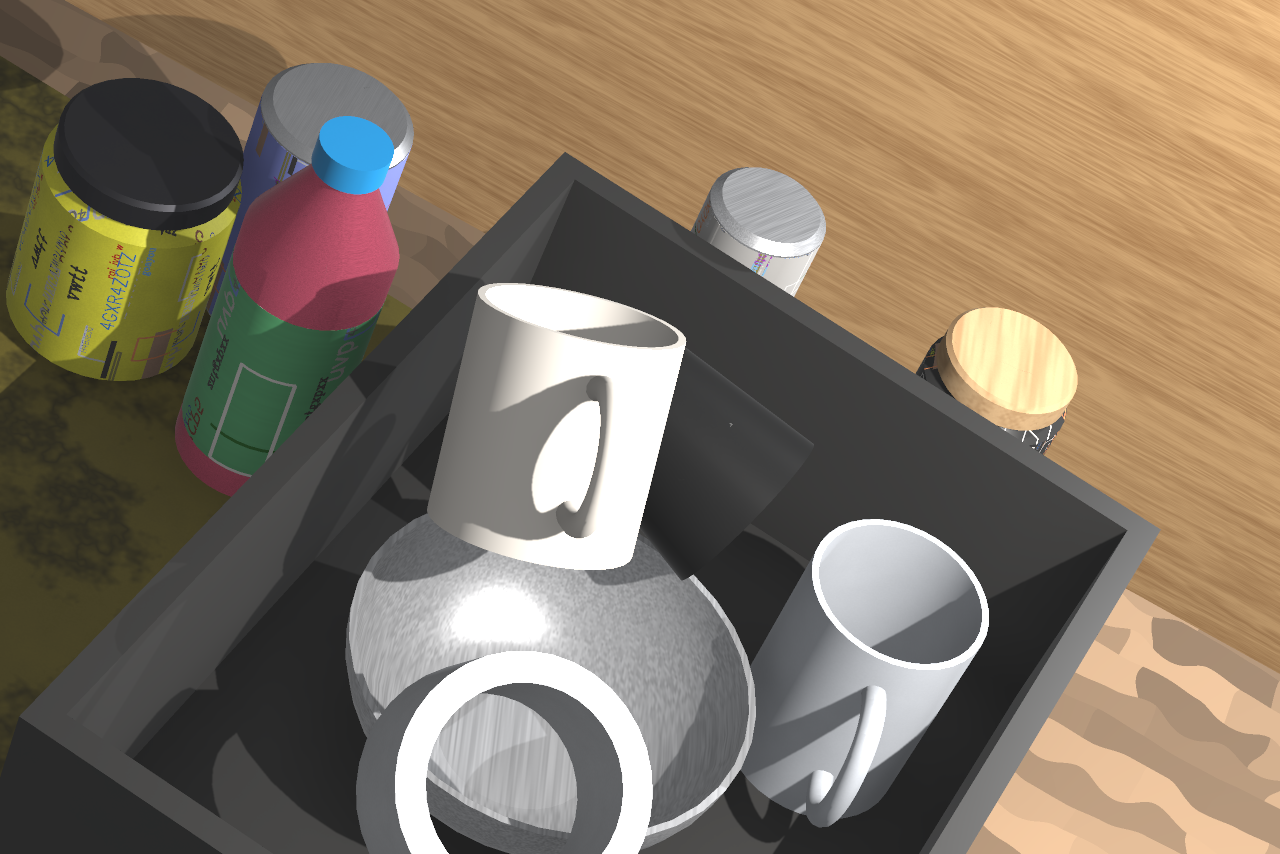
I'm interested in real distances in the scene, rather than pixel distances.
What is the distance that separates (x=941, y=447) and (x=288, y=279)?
291mm

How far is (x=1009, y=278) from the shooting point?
186.3 centimetres

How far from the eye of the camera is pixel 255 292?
130.4cm

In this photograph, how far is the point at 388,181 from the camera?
1.377 m

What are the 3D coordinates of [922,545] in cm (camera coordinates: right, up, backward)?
(11.6, -4.9, -134.6)

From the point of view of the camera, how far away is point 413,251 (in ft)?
4.970

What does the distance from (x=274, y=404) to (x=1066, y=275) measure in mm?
644

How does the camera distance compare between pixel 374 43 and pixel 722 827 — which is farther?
pixel 374 43

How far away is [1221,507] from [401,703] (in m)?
0.818

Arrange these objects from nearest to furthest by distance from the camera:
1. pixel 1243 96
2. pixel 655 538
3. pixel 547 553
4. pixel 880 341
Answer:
pixel 547 553 < pixel 655 538 < pixel 1243 96 < pixel 880 341

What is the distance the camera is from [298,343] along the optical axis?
1312 mm

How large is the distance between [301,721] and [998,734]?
28.1 cm

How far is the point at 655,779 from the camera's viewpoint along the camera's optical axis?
133.4 cm

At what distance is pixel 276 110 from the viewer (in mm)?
1364

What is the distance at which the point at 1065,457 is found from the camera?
1.926 m

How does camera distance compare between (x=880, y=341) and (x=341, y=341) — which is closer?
(x=341, y=341)

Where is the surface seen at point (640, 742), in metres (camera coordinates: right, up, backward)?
(0.000, -0.116, -1.209)
